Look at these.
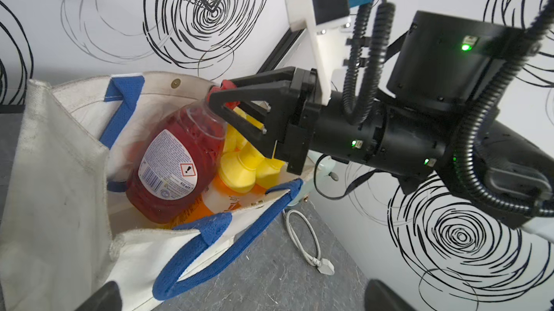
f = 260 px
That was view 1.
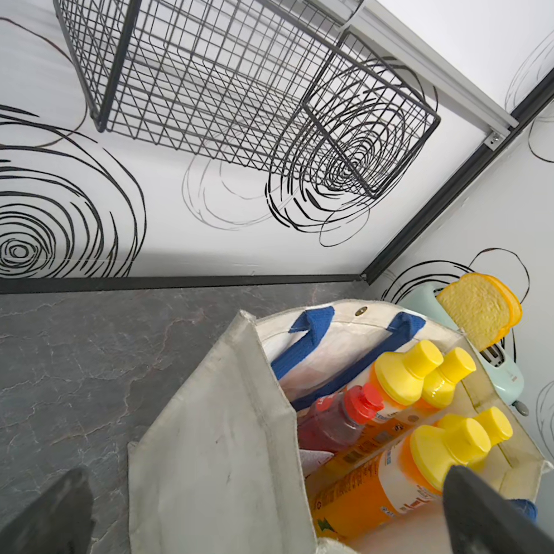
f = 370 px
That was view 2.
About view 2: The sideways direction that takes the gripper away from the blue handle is left.
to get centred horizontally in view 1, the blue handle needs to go right.
